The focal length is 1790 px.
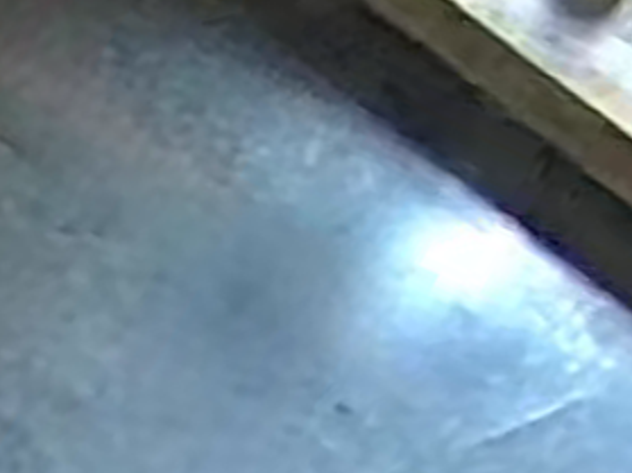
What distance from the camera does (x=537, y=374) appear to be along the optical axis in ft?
2.287

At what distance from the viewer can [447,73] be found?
2.558 feet

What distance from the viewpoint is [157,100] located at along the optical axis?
2.556ft

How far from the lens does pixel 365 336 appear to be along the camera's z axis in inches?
28.03

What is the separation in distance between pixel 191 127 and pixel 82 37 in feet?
0.246

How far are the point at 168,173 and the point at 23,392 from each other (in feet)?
0.381

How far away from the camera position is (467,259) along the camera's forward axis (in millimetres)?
729

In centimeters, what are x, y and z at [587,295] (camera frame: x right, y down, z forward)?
(10.9, 2.4, 71.2)

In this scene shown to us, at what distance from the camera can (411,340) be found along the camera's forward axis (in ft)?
2.332

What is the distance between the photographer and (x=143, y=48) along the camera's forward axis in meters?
0.796

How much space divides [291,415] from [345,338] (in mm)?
40

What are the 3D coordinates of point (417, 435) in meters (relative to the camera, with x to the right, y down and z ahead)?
(0.039, 0.077, 0.685)

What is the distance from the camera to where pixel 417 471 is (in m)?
0.676

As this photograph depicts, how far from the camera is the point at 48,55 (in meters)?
0.798

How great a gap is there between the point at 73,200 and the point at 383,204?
129 mm

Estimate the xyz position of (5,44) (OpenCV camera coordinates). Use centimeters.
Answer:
(-13.6, -8.5, 79.9)
